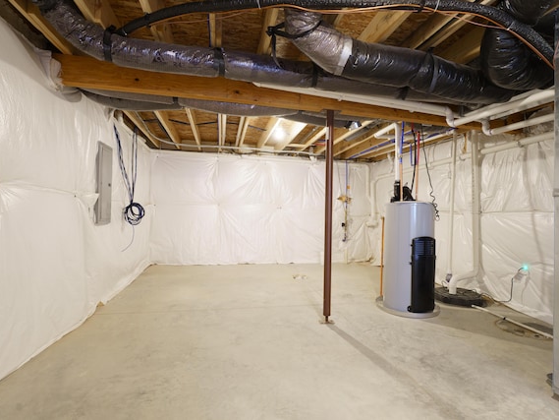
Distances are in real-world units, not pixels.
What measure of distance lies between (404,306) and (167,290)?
2.83 metres

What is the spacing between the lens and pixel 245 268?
16.6 ft

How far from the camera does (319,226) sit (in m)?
5.66

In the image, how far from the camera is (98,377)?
178 cm

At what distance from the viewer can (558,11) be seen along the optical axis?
1.51 m

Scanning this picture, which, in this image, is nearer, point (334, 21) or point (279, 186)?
point (334, 21)

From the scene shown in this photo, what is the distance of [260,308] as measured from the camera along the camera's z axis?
118 inches

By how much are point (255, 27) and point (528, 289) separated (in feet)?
12.1

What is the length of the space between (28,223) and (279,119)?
2.66 metres

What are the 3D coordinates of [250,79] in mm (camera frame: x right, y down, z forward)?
(-210, -950, 2030)

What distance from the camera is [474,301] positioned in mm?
3039

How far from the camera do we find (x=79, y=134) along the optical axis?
2609 millimetres

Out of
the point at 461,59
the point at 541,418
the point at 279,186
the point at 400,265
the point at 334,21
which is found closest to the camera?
the point at 541,418

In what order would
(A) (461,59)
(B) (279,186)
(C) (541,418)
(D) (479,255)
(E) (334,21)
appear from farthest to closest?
(B) (279,186)
(D) (479,255)
(A) (461,59)
(E) (334,21)
(C) (541,418)

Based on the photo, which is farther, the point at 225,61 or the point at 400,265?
the point at 400,265

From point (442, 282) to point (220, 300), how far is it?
3.15 m

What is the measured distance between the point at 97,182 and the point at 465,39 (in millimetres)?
3539

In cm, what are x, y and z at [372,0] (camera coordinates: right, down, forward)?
(50, -111, 145)

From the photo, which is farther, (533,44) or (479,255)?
(479,255)

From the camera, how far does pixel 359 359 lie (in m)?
1.96

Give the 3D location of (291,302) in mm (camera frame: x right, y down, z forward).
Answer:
(143, 1066, 3192)

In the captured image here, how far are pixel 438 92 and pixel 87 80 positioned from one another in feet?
8.69

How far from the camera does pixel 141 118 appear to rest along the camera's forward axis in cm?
390
